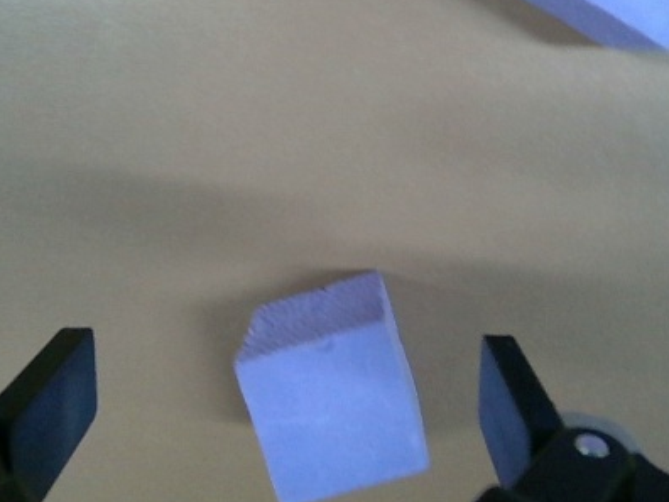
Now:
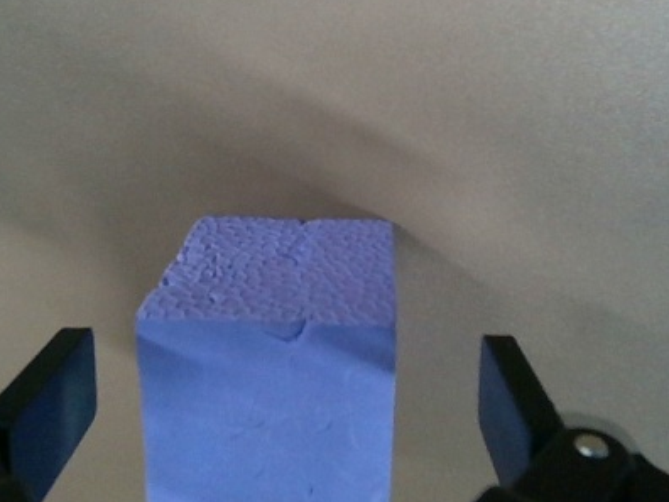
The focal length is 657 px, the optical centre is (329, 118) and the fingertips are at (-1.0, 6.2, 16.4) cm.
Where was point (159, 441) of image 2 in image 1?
[270, 444]
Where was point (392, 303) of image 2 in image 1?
[383, 311]
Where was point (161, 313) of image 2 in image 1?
[248, 359]
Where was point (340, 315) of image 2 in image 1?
[354, 327]
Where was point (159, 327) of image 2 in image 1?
[249, 366]
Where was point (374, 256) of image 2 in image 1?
[369, 290]
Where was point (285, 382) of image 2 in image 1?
[334, 379]
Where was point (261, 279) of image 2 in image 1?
[302, 324]
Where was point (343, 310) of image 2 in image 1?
[355, 324]
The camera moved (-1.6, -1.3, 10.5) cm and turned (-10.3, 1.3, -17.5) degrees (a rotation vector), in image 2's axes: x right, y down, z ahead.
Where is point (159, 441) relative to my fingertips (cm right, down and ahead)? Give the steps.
In image 1: (270, 444)
Lens distortion: small
With the camera's turn undone = (270, 444) rotated by (10.3, -1.3, 17.5) degrees = (187, 278)
Shift in y = 278 − 441 = -163 px
Pixels from centre = 278 − 118 = 160 px
Depth = (focal length × move down − pixels from centre × move ahead) / shift = (657 × (-1.3) − 160 × 10.5) / (-163) = (-854.1 − 1680) / (-163) = -2534.1 / (-163) = 15.5 cm
Right of the camera = (x − centre x) × depth / focal length = (159 − 329) × 15.5 / 657 = -4.0 cm
Down from the camera = (y − centre y) × depth / focal length = (441 − 118) × 15.5 / 657 = 7.6 cm
From the fingertips = (right, down, depth) − fingertips = (-4.0, 7.6, 15.5) − (-1.0, 6.2, 16.4) = (-3.0, 1.4, -0.9) cm
Between the fingers? maybe
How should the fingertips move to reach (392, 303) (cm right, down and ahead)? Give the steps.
In image 1: (383, 311)
Lens distortion: small
With the camera's turn undone = (383, 311) rotated by (10.3, -1.3, 17.5) degrees = (326, 194)
Shift in y = 194 − 303 = -109 px
Pixels from centre = 194 − 118 = 76 px
Depth = (focal length × move down − pixels from centre × move ahead) / shift = (657 × (-1.3) − 76 × 10.5) / (-109) = (-854.1 − 798) / (-109) = -1652.1 / (-109) = 15.2 cm
Right of the camera = (x − centre x) × depth / focal length = (392 − 329) × 15.2 / 657 = 1.5 cm
Down from the camera = (y − centre y) × depth / focal length = (303 − 118) × 15.2 / 657 = 4.3 cm
From the fingertips = (right, down, depth) − fingertips = (1.5, 4.3, 15.2) − (-1.0, 6.2, 16.4) = (2.5, -1.9, -1.2) cm
Between the fingers? no
